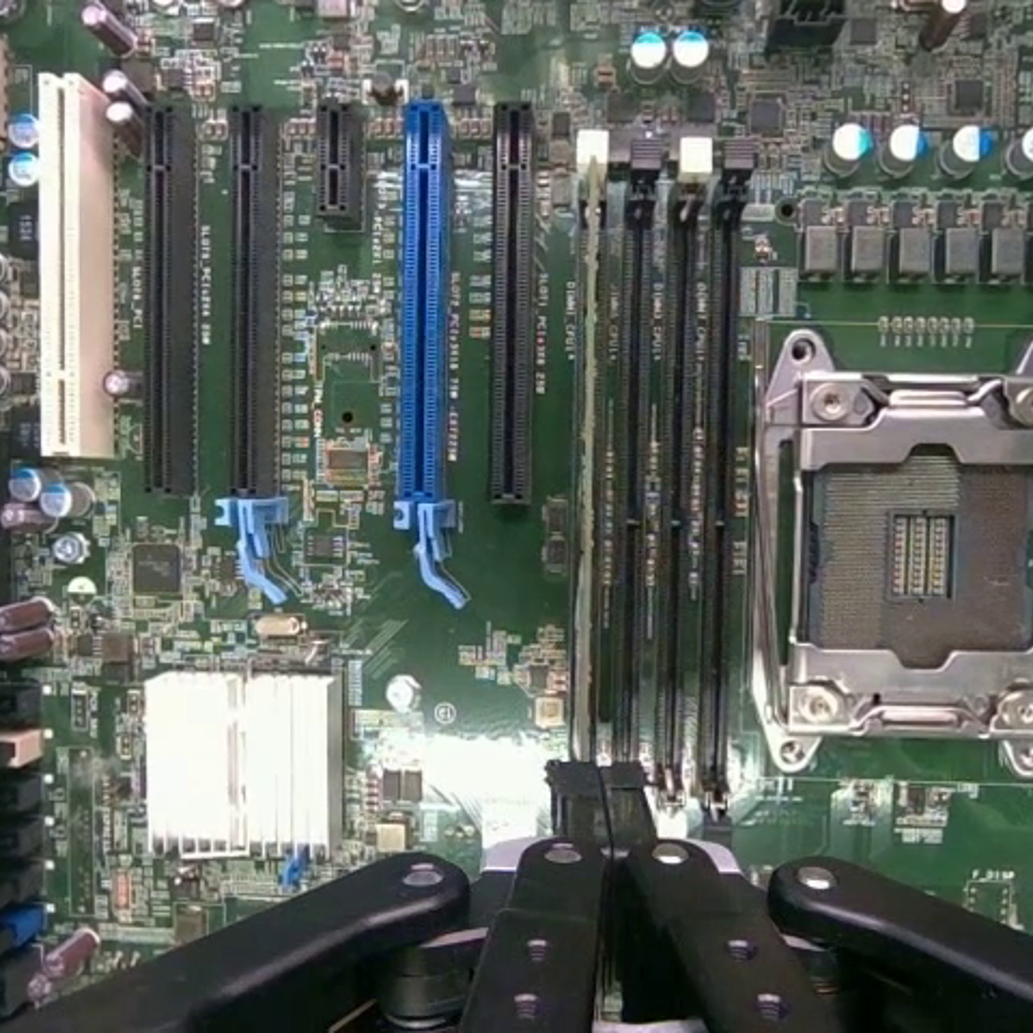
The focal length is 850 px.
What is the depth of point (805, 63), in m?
0.195
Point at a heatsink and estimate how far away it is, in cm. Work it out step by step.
Location: (244, 752)
Edge pixels: (147, 765), (343, 765)
Size in the image = 343 - 147 = 196 px
Real size ≈ 4.5 cm
Distance from the camera = focal length · real size / size in the image = 850 · 4.5 / 196 = 19.5 cm
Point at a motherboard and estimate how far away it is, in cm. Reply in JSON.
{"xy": [502, 388], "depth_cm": 19.8}
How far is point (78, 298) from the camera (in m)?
0.193
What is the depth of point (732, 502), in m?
0.198
